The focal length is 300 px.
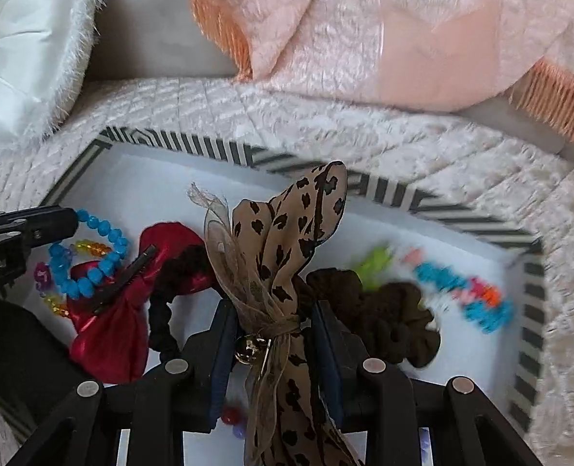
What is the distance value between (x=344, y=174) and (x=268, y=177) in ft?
0.243

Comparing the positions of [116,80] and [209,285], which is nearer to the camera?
[209,285]

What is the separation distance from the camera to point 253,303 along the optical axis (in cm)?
11.7

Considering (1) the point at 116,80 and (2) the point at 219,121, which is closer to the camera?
(2) the point at 219,121

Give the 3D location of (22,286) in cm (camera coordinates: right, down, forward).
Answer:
(-21.2, 4.4, 16.7)

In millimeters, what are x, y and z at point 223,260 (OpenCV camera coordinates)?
(-27, 12, 126)

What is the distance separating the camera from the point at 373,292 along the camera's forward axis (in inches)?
5.45

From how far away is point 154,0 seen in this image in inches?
10.51

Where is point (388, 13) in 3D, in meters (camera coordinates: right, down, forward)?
(0.085, -0.175, 0.182)

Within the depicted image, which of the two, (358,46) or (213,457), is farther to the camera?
(358,46)

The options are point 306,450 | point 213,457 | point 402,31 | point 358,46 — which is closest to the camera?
point 306,450

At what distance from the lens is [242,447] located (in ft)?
0.377

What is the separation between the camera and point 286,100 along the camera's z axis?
267 millimetres

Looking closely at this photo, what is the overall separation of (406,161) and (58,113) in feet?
1.318

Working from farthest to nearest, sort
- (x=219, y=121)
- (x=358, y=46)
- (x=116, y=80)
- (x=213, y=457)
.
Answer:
(x=116, y=80) → (x=219, y=121) → (x=358, y=46) → (x=213, y=457)

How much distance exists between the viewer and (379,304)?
133 mm

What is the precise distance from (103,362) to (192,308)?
0.204 ft

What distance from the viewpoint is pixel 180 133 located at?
18.8cm

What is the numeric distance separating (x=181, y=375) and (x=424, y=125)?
254 mm

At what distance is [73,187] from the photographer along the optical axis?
200 mm

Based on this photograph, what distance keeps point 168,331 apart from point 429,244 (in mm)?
151

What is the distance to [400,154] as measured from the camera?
0.694 ft

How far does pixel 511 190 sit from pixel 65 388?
327mm
